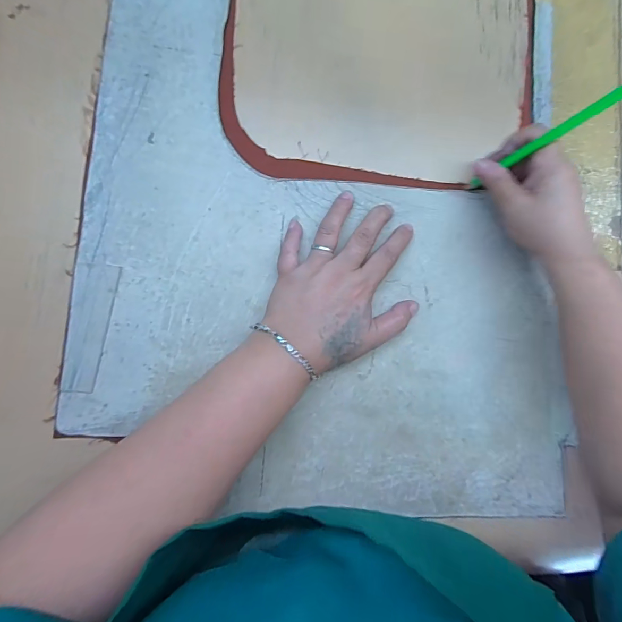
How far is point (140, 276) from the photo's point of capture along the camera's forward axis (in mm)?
321

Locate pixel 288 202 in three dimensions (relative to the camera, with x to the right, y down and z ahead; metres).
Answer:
(-0.017, -0.092, 0.317)

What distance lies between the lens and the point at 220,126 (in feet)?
1.03

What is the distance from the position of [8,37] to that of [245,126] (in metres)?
0.19

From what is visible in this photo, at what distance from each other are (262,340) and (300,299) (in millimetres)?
40

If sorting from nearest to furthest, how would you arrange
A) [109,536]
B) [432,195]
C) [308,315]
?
[109,536], [308,315], [432,195]

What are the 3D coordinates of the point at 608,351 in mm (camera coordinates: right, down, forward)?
(203, 28, 239)

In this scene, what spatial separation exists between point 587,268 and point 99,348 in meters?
0.36

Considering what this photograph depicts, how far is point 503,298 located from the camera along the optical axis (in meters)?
0.32

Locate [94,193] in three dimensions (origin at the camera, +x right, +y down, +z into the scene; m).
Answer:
(-0.167, -0.095, 0.318)

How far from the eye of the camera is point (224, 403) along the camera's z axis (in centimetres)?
25.4

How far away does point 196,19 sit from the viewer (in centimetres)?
31.2

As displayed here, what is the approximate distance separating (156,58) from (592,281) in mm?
380

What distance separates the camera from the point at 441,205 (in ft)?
1.03

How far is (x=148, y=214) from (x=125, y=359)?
0.11 m

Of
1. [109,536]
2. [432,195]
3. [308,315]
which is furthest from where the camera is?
[432,195]

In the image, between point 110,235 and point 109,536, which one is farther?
point 110,235

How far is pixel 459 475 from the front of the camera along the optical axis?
0.32m

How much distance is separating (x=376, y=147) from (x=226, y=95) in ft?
0.44

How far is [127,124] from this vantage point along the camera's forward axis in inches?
12.40

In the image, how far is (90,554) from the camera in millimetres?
221

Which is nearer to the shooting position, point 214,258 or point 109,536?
point 109,536

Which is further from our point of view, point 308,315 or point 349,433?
point 349,433
